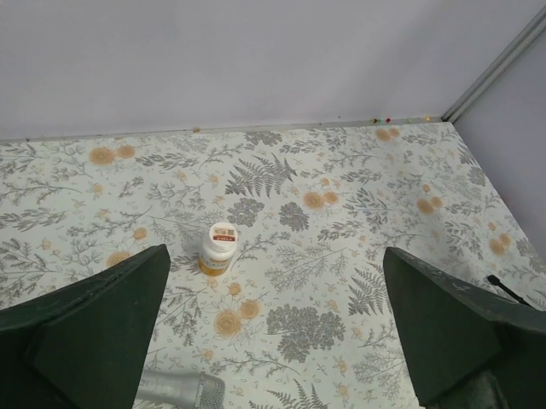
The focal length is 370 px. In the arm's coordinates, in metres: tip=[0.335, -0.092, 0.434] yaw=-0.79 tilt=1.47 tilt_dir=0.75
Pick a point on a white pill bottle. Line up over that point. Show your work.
White pill bottle: pixel (218, 246)
Where the gripper would land: (188, 388)
Error right in the image ≈ 0.011 m
Error up in the image ≈ 0.166 m
Image right, in the arm's axes = (cos(yaw), sin(yaw)) = (cos(-0.79), sin(-0.79)) = (0.704, -0.710)
Image up, in the arm's axes = (-sin(yaw), cos(yaw)) = (0.710, 0.704)
Move = error right × image right + error up × image up = 0.011 × (0.704, -0.710) + 0.166 × (0.710, 0.704) = (0.126, 0.109) m
Target = tip + move = (0.335, -0.092) + (0.126, 0.109) = (0.461, 0.017) m
Length of the move = √(0.126² + 0.109²) = 0.167 m
Lined up already (within 0.02 m)? 0.167 ≥ 0.02, so no
